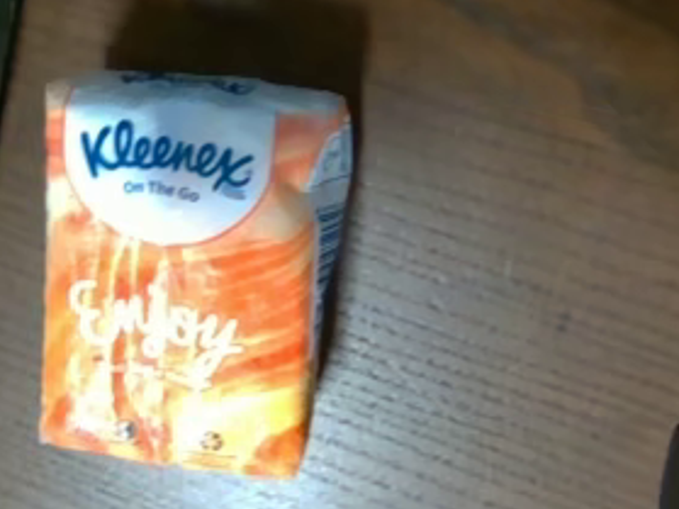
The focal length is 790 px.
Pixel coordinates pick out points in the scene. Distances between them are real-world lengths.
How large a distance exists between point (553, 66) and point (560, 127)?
1.2 centimetres

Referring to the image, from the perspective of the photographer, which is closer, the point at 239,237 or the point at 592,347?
the point at 239,237

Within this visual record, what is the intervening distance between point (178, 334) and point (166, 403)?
0.01 metres

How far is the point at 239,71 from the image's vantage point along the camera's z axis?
0.520ft

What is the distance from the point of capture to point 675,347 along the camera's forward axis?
0.17 meters

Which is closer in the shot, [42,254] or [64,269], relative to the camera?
[64,269]

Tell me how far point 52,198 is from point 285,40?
0.181 ft

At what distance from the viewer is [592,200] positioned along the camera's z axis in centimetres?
15.9

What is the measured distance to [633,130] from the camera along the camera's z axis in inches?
6.05

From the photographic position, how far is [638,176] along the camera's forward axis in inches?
6.15

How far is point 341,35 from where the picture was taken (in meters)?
0.15

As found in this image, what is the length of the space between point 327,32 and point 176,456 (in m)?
0.09

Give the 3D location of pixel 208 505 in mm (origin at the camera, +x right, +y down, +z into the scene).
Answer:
(-32, 60, 191)

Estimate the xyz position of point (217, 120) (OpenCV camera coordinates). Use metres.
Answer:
(-0.021, -0.023, 0.133)

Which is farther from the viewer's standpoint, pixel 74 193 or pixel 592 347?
pixel 592 347

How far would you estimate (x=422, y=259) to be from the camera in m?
0.17

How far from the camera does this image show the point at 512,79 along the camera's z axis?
0.15m

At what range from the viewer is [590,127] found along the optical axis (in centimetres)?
15.5

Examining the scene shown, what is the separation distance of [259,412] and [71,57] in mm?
83

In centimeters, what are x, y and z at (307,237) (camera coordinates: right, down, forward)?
(-0.6, -0.3, 14.2)

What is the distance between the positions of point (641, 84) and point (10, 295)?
0.14 meters
